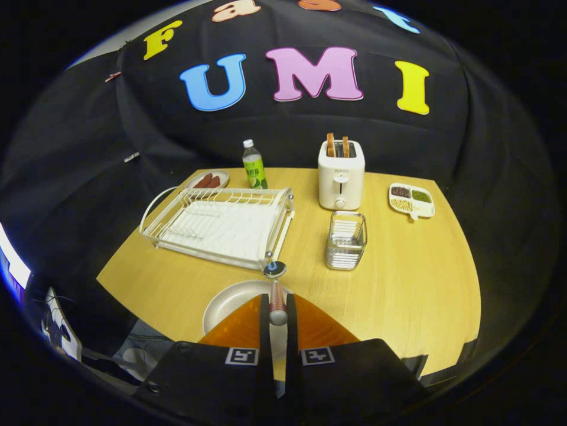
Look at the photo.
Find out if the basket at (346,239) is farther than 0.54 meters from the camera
No
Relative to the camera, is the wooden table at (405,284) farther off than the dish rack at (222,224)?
No
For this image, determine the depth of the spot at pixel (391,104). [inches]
About 20.8 inches.
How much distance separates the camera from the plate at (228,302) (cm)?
About 30.9 centimeters.
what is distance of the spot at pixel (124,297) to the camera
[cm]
About 32.8 centimeters from the camera.
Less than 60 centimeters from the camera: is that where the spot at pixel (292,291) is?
Yes
